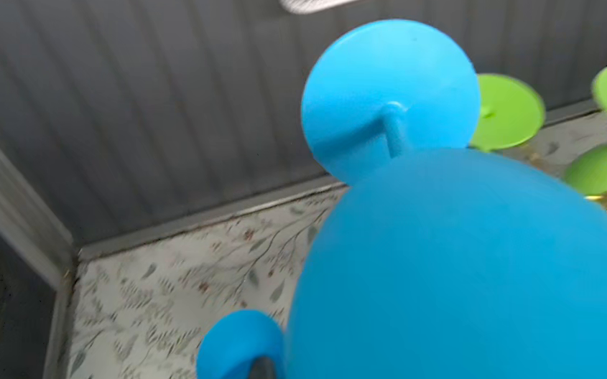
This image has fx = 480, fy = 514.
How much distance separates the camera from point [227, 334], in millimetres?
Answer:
About 475 mm.
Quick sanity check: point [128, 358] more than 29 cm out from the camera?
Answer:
Yes.
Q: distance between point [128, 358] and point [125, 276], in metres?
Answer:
Just about 0.116 m.
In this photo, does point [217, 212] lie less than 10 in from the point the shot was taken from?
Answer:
No.
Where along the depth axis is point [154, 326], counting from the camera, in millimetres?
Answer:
Looks like 668 mm.
